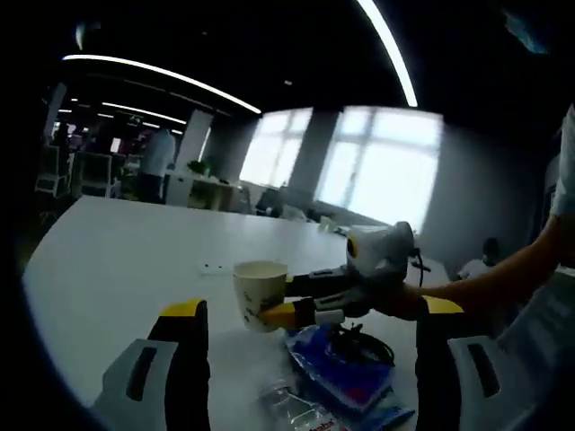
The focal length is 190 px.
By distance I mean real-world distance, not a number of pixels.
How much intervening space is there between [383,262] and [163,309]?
0.313 meters

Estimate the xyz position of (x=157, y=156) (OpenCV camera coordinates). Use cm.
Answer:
(-185.5, -80.8, 172.7)

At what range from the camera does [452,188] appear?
6.036 feet

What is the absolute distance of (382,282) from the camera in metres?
0.196

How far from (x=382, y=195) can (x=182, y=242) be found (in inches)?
96.77

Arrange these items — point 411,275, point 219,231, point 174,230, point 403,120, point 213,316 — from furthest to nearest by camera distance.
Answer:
point 403,120
point 411,275
point 219,231
point 174,230
point 213,316

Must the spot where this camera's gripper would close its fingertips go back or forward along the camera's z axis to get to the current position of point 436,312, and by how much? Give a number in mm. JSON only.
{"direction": "back", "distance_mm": 55}

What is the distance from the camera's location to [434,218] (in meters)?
1.988

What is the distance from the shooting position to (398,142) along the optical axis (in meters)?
2.313

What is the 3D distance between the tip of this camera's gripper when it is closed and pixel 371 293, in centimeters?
11.0

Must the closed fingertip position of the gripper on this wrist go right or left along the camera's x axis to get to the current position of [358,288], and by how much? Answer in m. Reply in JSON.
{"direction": "right", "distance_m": 0.064}

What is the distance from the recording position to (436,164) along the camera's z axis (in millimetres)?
1984

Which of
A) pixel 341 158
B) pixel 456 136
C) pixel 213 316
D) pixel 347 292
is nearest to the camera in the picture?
pixel 347 292

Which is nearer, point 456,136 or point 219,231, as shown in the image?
point 219,231

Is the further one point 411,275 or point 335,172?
point 335,172

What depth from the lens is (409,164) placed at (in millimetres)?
2218

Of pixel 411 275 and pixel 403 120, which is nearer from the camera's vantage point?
pixel 411 275

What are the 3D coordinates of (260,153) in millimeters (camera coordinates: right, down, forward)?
(-1030, -1527, 4029)

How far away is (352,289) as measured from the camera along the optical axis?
8.22 inches

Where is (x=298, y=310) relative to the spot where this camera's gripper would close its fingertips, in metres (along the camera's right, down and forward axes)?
(-0.006, 0.042, 0.060)

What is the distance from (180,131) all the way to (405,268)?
601.1cm

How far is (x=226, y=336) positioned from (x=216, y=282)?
14.9 cm

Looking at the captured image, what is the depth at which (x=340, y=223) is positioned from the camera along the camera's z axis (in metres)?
2.792

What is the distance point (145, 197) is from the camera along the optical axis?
182.2 cm

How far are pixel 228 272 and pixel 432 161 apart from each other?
2607 millimetres

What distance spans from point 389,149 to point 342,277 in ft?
8.749

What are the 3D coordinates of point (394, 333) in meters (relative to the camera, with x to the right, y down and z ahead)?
(0.189, 0.239, 0.324)
